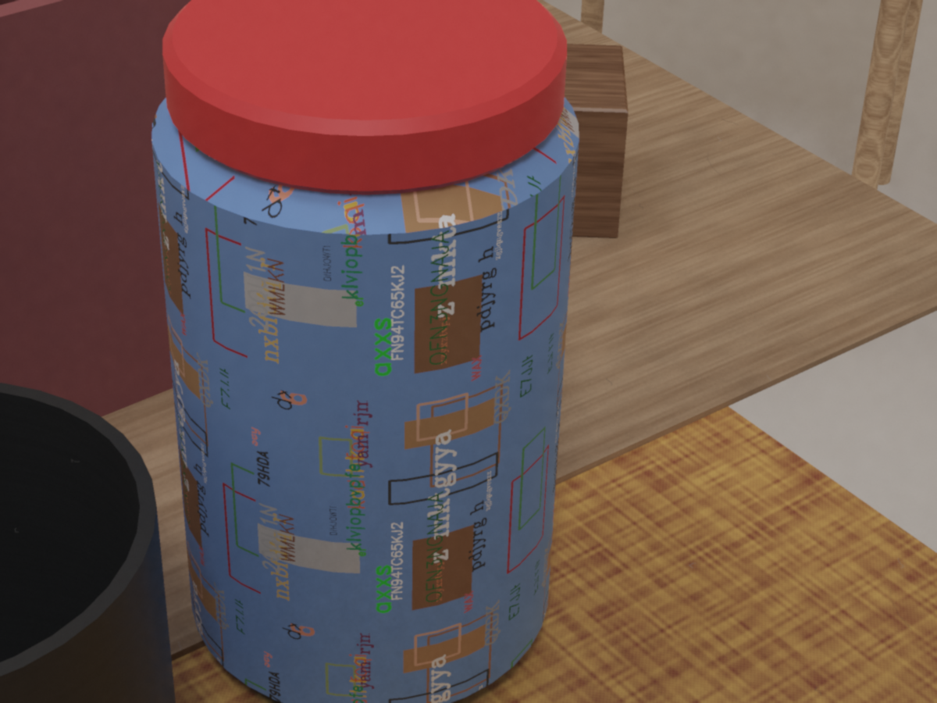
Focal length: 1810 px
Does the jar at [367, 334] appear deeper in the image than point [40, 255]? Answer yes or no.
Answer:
no
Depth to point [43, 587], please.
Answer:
38.6 centimeters
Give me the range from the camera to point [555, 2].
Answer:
267.2 centimeters
